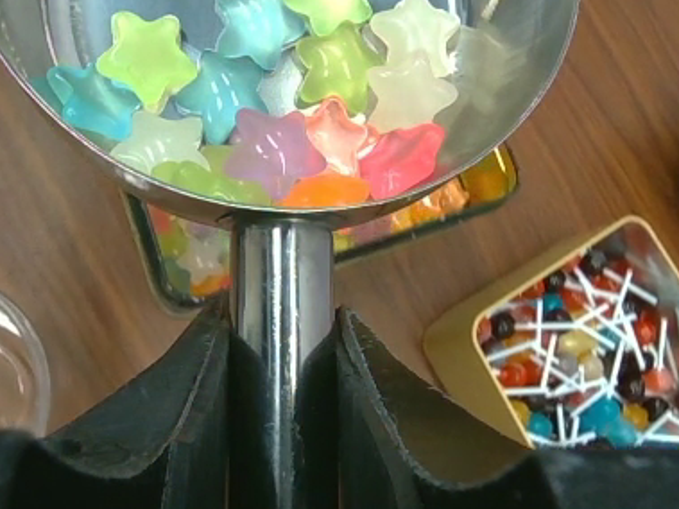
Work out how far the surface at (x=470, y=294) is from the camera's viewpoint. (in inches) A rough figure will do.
15 inches, roughly.

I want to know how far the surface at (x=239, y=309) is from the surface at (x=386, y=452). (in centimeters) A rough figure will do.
Around 5 centimeters, point to point.

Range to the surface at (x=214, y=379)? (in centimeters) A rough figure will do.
Roughly 10 centimeters.

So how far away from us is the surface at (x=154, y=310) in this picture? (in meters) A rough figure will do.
The depth is 0.32 meters.

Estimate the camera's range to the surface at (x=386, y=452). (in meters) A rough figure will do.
Somewhere near 0.08 meters.

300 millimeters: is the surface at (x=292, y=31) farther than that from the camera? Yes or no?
no

